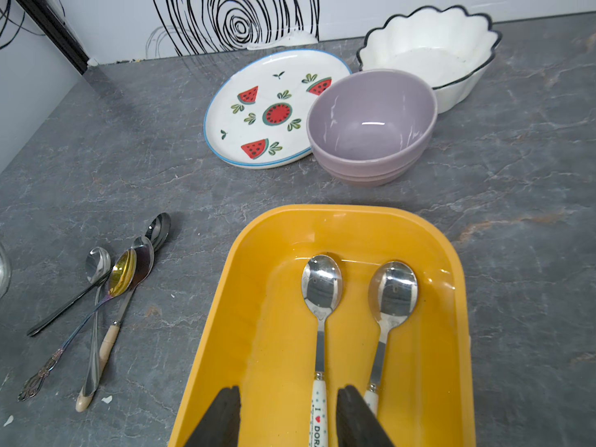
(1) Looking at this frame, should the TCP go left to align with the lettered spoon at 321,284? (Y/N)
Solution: N
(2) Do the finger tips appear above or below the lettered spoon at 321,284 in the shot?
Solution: below
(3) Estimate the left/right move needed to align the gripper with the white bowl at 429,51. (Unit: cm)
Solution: right 17.4
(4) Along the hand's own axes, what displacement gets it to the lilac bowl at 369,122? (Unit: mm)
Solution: right 85; up 66; forward 252
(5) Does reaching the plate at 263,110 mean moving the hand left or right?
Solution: left
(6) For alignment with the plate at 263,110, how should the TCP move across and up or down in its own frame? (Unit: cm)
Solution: left 3.6; up 7.3
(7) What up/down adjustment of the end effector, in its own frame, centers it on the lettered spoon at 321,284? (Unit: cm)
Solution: down 4.7
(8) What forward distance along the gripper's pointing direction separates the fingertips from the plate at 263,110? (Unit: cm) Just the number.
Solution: 35.7
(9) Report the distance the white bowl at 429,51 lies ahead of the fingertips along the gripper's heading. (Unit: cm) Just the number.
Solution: 34.4
